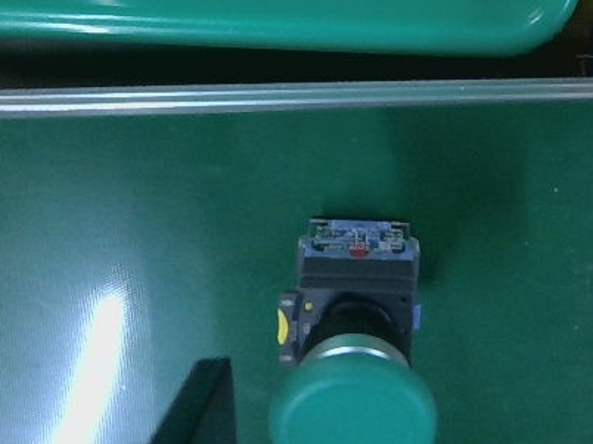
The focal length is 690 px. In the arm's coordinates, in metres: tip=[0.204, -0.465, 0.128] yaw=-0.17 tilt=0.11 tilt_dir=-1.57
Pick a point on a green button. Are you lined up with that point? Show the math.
Green button: at (351, 413)
Where the gripper would land: (423, 285)
Offset right in the picture ~ -0.021 m
Offset up in the picture ~ -0.013 m
Picture right, in the arm's axes = (cos(yaw), sin(yaw)) = (cos(-0.17), sin(-0.17)) = (0.986, -0.169)
Picture up, in the arm's axes = (-sin(yaw), cos(yaw)) = (0.169, 0.986)
Move = offset right * picture right + offset up * picture up = -0.021 * (0.986, -0.169) + (-0.013) * (0.169, 0.986) = (-0.023, -0.009) m
Target = tip + move = (0.204, -0.465) + (-0.023, -0.009) = (0.181, -0.474) m
Distance to move = sqrt((-0.023)**2 + (-0.009)**2) = 0.025 m
Lined up (within 0.02 m)? 0.025 >= 0.02, so no
